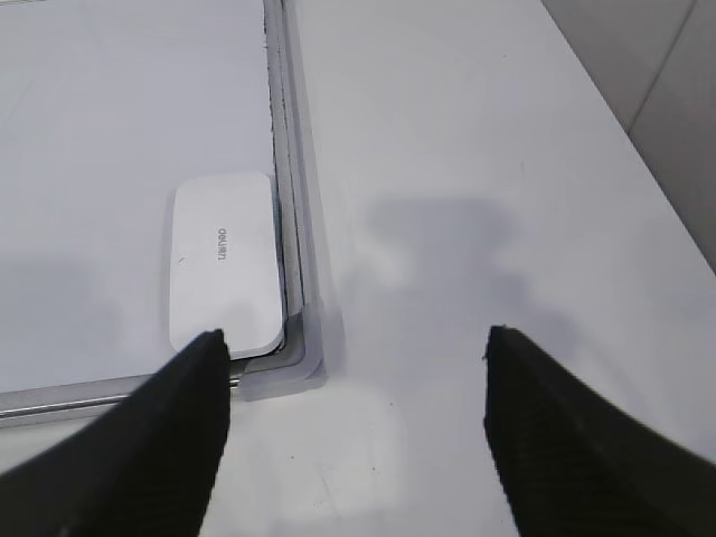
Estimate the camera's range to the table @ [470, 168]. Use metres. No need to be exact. 0.42m
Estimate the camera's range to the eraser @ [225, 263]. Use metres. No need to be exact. 0.32m
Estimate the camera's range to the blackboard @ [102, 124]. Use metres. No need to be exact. 0.44m
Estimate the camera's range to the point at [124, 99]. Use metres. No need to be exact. 0.45m
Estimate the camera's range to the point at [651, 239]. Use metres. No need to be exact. 0.38m
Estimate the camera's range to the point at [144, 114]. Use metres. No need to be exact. 0.44m
